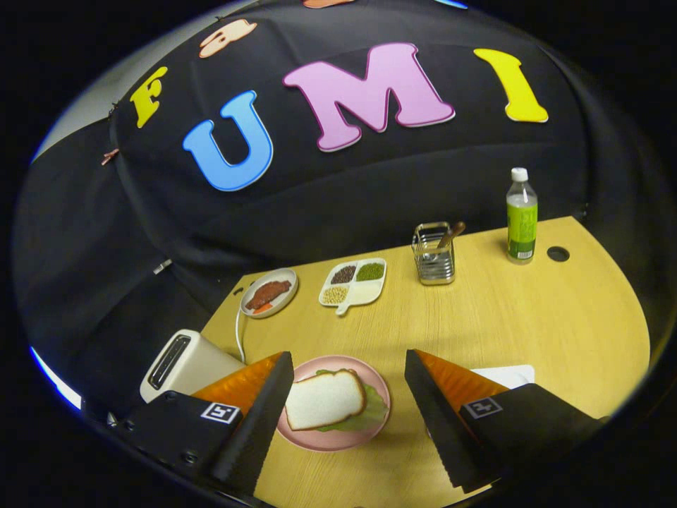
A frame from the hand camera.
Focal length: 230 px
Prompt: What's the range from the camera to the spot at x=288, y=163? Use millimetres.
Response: Approx. 565 mm.

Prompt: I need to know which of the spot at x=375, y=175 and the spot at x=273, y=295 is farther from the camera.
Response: The spot at x=273, y=295.

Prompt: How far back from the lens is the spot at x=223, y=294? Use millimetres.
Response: Approx. 1038 mm.

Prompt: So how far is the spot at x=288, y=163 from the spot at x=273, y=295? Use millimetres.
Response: Approx. 424 mm.

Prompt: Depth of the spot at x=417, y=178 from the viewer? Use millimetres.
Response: Approx. 515 mm.

